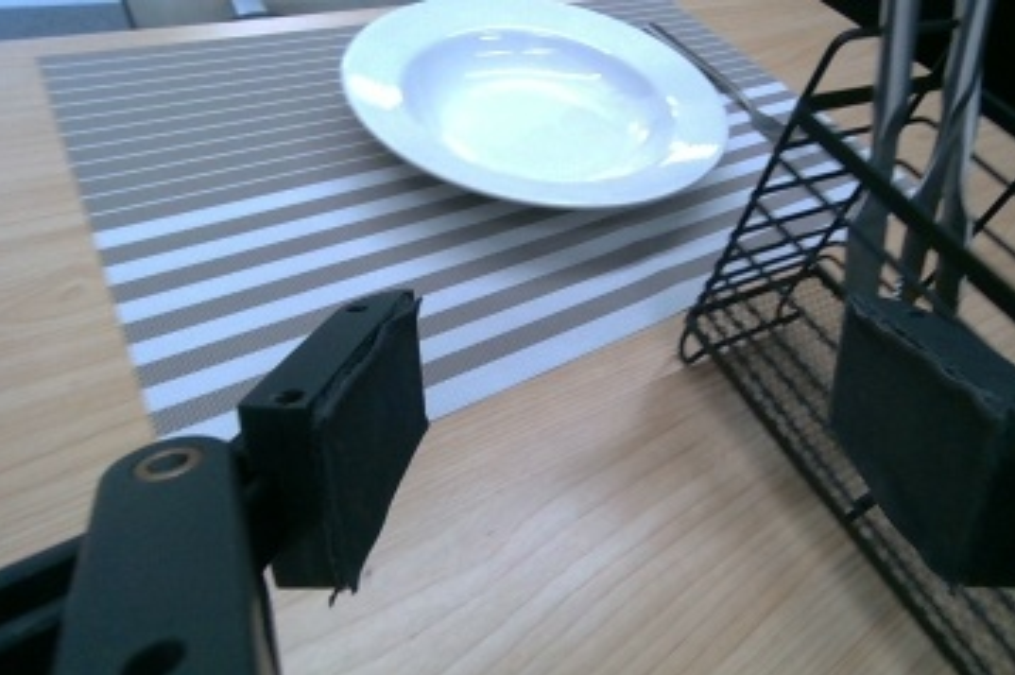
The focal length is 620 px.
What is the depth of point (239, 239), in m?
0.274
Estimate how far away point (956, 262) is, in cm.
14.9
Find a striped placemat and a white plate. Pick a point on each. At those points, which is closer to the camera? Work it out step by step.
Striped placemat: pixel (262, 216), depth ≈ 28.5 cm
White plate: pixel (528, 97), depth ≈ 37.7 cm
Depths: 28.5 < 37.7
Answer: striped placemat
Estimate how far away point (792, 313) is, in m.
0.294
